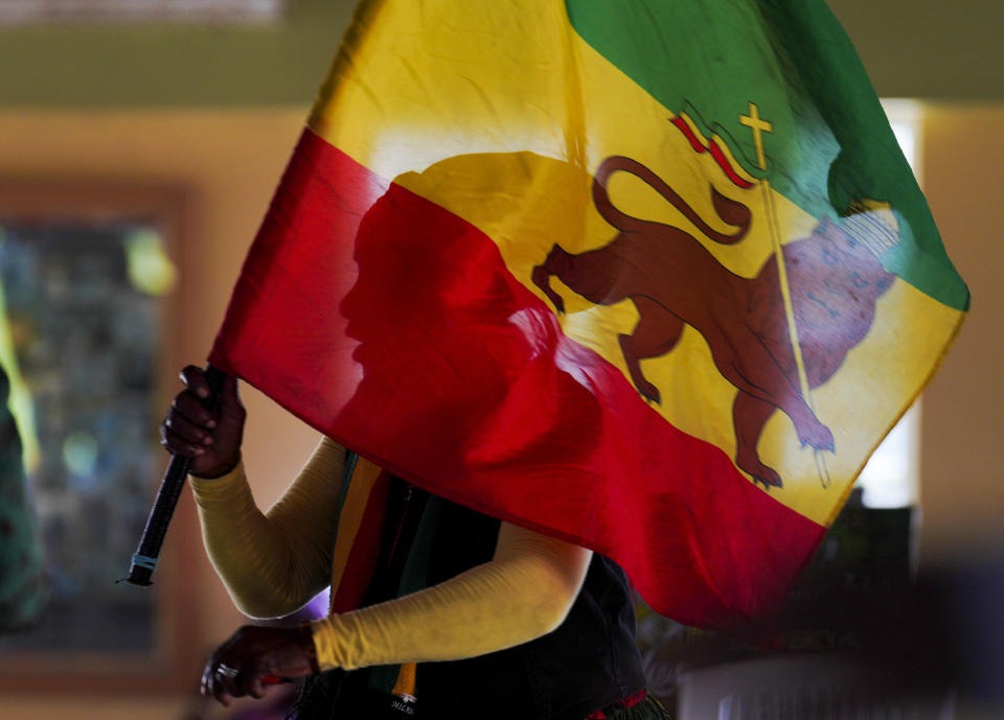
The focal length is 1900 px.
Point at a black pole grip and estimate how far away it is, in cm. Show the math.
Location: (165, 503)
Opposite edges: (134, 584), (218, 369)
Size in the image = √((218 − 134)² + (584 − 369)²) = 231 px
Actual size ≈ 20.0 cm
Distance = focal length × actual size ÷ size in the image = 1900 × 20.0 ÷ 231 = 164.5 cm
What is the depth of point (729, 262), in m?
1.909
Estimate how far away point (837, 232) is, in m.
1.964
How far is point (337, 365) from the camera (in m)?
1.713
